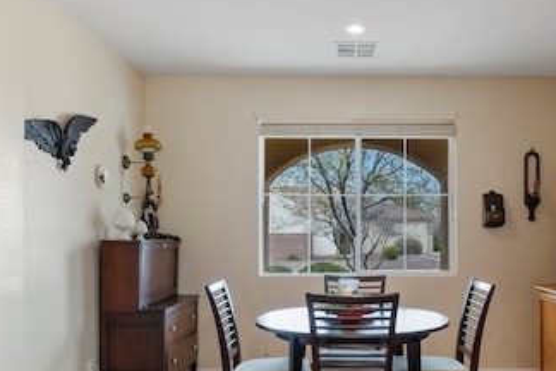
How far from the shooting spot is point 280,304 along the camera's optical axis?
490 cm

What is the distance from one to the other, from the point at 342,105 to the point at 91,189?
7.23ft

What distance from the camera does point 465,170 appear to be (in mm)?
4823

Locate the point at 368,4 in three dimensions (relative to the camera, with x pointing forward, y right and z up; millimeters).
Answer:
(3439, 566, 1110)

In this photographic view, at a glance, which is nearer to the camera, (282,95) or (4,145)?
(4,145)

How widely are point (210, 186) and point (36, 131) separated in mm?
1873

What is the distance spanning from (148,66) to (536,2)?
3.12 metres

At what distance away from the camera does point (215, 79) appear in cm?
515

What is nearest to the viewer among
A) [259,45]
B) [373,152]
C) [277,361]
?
[277,361]

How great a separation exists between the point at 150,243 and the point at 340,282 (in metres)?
1.45

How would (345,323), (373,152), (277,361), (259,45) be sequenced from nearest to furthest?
(345,323) → (277,361) → (259,45) → (373,152)

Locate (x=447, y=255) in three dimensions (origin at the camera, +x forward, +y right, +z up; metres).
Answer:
(4.87, 1.55, -0.63)

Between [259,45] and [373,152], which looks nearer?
[259,45]

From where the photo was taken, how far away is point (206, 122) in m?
5.12

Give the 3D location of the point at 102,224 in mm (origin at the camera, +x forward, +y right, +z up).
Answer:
(4283, -1267, -293)

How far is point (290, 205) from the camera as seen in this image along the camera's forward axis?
16.7ft

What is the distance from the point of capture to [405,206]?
4973mm

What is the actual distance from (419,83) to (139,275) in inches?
113

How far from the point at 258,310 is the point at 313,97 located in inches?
77.1

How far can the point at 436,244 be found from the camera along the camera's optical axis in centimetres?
491

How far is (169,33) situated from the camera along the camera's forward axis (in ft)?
13.5

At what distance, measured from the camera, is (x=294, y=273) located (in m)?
4.96

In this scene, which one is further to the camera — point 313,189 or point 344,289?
point 313,189
